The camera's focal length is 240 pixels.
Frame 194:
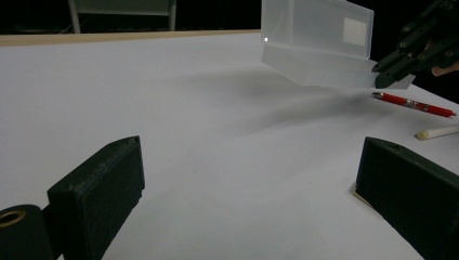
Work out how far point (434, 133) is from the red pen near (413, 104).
8.8 cm
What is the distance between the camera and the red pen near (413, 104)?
Around 39.6 cm.
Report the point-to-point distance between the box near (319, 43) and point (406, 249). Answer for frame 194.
~24.6 cm
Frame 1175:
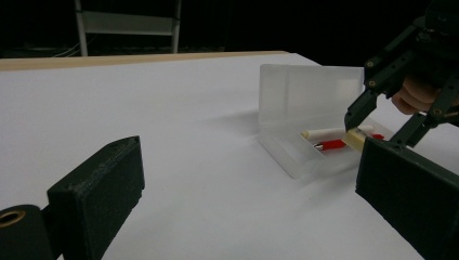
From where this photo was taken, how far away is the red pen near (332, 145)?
It's roughly 30.1 cm from the lens.
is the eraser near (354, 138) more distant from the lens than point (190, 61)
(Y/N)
N
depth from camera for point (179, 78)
Roughly 39.5 cm from the viewpoint.
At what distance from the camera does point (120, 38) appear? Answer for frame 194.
It's 38.9 cm away.
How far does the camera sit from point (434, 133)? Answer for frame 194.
Depth: 32.7 cm.
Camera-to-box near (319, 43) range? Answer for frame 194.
Somewhere near 31.2 cm.
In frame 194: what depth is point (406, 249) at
Roughly 17.9 cm from the viewpoint.
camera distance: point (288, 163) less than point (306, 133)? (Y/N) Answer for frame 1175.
Y
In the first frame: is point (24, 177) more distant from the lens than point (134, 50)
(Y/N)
N
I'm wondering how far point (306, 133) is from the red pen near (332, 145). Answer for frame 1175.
Just about 3.4 cm.
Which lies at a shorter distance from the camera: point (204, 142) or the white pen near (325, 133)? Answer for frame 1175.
Point (204, 142) is closer to the camera.
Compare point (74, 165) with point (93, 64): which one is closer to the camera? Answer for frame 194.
It's point (74, 165).
